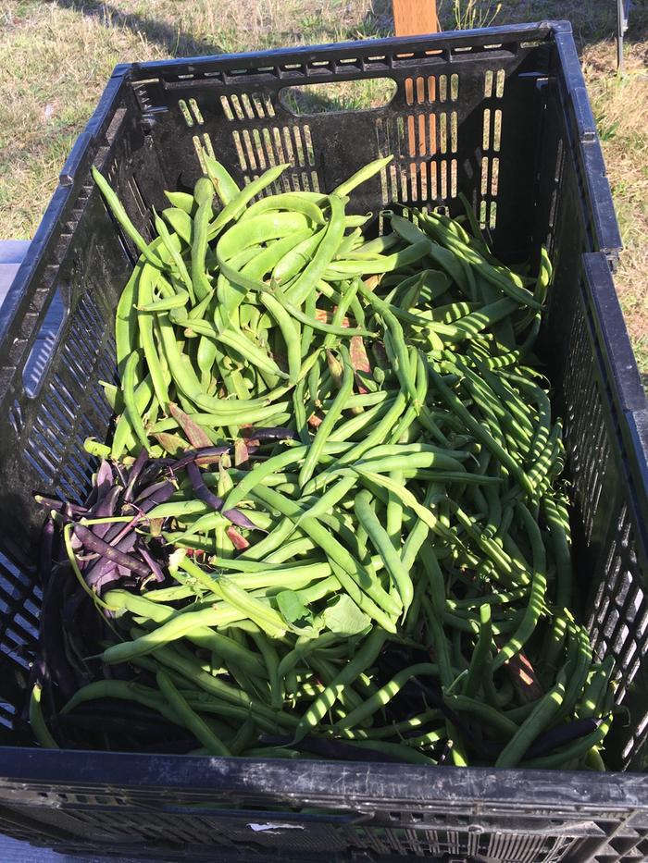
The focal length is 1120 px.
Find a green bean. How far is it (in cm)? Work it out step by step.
Position in the image: (533, 595)
Endpoints: (496, 669), (528, 510)
Apparent span = √((528 − 496)² + (669 − 510)²) = 162 px
Actual span ≈ 10.8 cm
Depth = focal length × actual span / apparent span = 1120 × 10.8 / 162 = 74.7 cm
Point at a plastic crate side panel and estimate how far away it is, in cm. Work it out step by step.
Position in the image: (412, 129)
Endpoints: (148, 120), (534, 137)
Apparent span = √((534 − 148)² + (137 − 120)²) = 386 px
Actual span ≈ 33.1 cm
Depth = focal length × actual span / apparent span = 1120 × 33.1 / 386 = 96.0 cm
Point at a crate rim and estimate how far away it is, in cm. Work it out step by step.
Position in the image: (352, 48)
Endpoints: (115, 70), (570, 26)
Apparent span = √((570 − 115)² + (70 − 26)²) = 457 px
Actual span ≈ 36.4 cm
Depth = focal length × actual span / apparent span = 1120 × 36.4 / 457 = 89.2 cm
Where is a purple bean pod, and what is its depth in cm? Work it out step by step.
Position in the image: (561, 736)
Endpoints: (524, 754), (599, 719)
Apparent span = √((599 − 524)² + (754 − 719)²) = 83 px
Actual span ≈ 5.0 cm
Depth = focal length × actual span / apparent span = 1120 × 5.0 / 83 = 67.5 cm
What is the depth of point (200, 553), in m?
0.768
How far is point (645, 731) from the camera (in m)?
0.647
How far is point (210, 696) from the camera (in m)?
0.721
